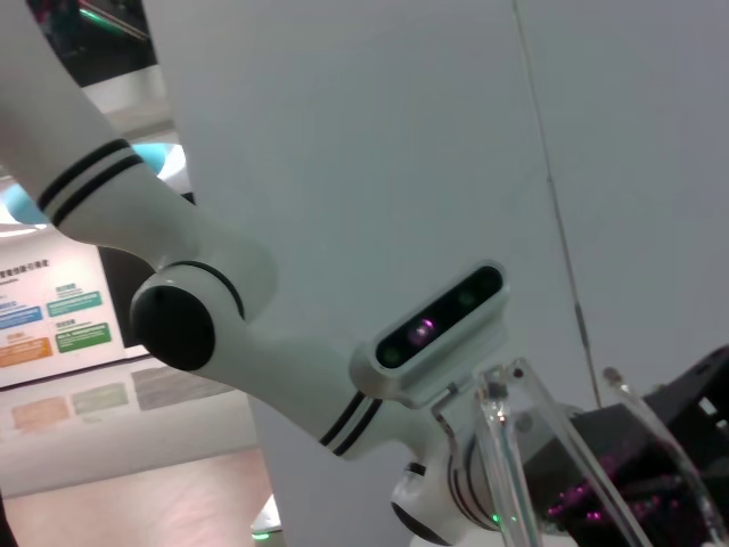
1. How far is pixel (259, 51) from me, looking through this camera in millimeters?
Approximately 714 millimetres.
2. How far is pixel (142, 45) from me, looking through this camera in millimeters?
Approximately 4338 millimetres.
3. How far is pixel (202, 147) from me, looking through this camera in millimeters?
Approximately 737 millimetres.
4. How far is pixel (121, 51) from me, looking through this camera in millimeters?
Approximately 4353 millimetres.
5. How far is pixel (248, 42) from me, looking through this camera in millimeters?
Approximately 715 millimetres.
